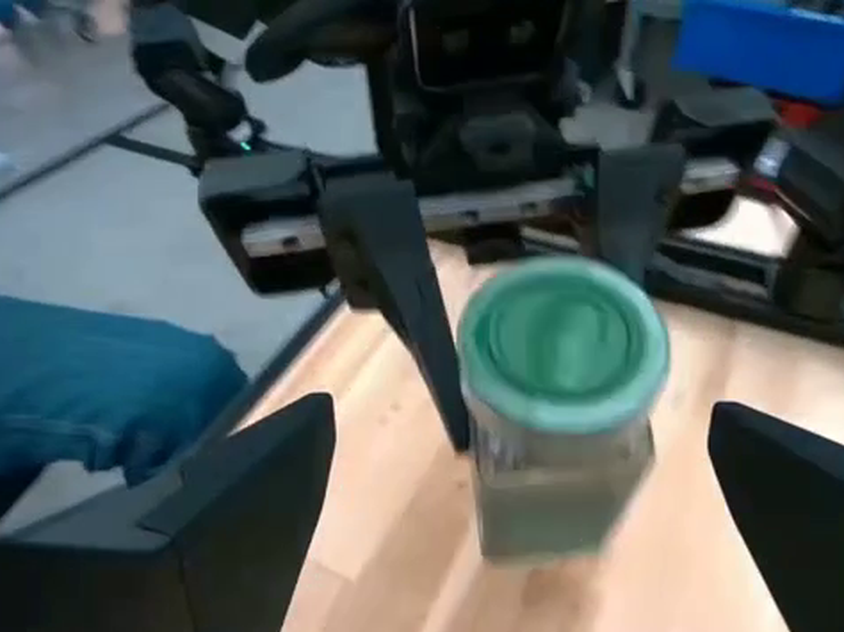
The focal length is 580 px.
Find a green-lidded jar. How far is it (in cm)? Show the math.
Pixel: (561, 335)
Opposite edges: (475, 414), (654, 399)
Apparent span = √((654 - 475)² + (414 - 399)²) = 180 px
Physical span ≈ 3.4 cm
Distance from the camera = focal length · physical span / apparent span = 580 · 3.4 / 180 = 11.0 cm
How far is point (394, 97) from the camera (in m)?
0.185
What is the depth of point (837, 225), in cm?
38.8
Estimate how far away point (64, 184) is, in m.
2.021
